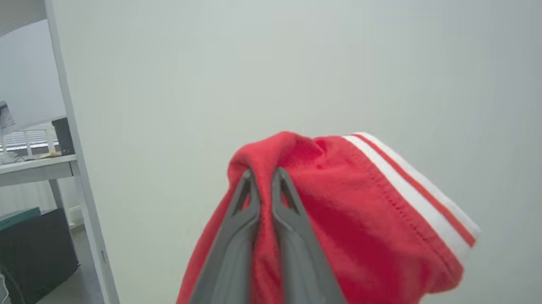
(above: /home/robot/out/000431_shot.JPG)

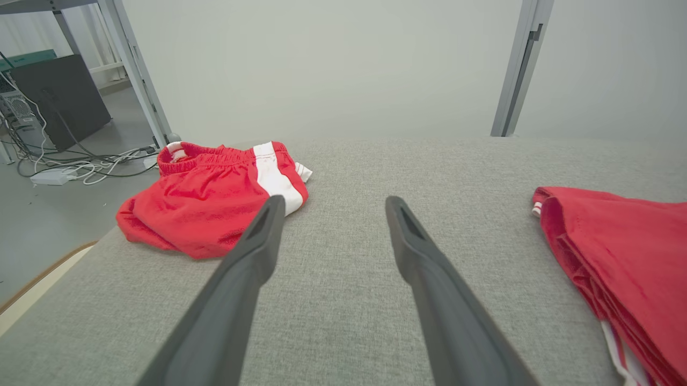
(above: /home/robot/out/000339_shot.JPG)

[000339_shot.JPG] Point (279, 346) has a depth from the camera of 16.8 cm.
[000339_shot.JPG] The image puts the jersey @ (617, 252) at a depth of 17.5 cm.
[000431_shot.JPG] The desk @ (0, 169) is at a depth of 79.9 cm.
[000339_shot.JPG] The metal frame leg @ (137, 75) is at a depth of 77.4 cm.
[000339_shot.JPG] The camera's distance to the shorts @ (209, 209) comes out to 23.1 cm.
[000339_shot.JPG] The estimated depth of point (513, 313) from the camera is 17.0 cm.
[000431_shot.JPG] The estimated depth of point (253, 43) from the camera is 50.4 cm.
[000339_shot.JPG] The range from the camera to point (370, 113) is 71.5 cm.
